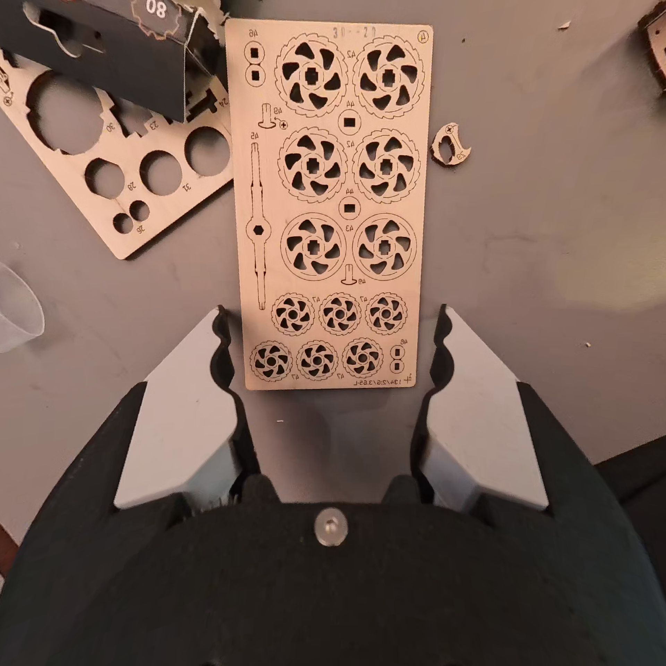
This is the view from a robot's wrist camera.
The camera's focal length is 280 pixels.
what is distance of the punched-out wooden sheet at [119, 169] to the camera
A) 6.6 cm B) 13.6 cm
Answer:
B) 13.6 cm
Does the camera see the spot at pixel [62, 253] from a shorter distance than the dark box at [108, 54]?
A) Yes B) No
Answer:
B) No
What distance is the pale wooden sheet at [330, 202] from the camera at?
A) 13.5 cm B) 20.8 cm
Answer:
A) 13.5 cm
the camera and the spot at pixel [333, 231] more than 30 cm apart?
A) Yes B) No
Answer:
B) No
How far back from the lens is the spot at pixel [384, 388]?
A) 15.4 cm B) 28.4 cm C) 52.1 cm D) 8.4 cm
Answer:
A) 15.4 cm
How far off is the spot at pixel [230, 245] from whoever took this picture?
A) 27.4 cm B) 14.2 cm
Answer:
B) 14.2 cm
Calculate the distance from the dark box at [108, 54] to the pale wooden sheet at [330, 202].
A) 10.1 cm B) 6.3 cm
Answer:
A) 10.1 cm
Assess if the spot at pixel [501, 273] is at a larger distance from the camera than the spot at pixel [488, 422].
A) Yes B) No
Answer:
A) Yes
